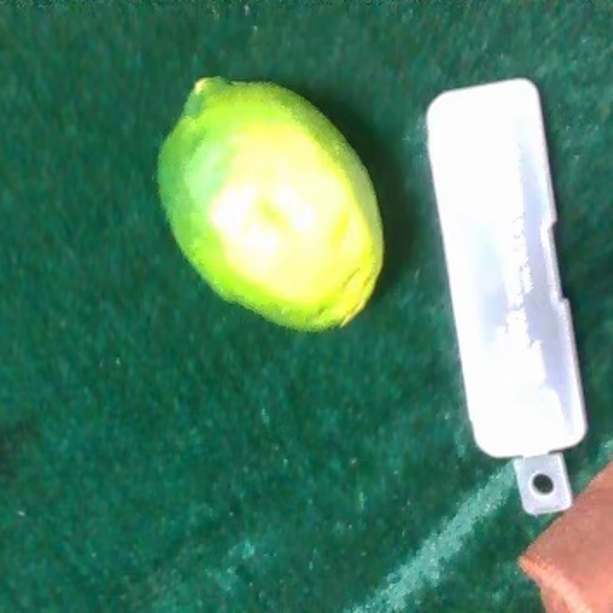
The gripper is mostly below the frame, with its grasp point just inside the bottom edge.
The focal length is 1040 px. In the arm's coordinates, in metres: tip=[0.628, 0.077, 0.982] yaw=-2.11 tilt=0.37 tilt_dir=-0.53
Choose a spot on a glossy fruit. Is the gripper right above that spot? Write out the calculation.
Glossy fruit: at (266, 189)
Spot straight below the gripper: (226, 386)
Gap right in the image: about 0.013 m
Gap up in the image: about 0.065 m
Image right, in the arm's axes = (cos(yaw), sin(yaw)) = (cos(-2.11), sin(-2.11)) = (-0.513, -0.858)
Image up, in the arm's axes = (-sin(yaw), cos(yaw)) = (0.858, -0.513)
Move = gap right * image right + gap up * image up = 0.013 * (-0.513, -0.858) + 0.065 * (0.858, -0.513) = (0.049, -0.044) m
Goal = tip + move = (0.628, 0.077) + (0.049, -0.044) = (0.677, 0.033) m
Length of the move = sqrt(0.049^2 + (-0.044)^2) = 0.066 m
Lined up (within 0.02 m)? 0.066 >= 0.02, so no
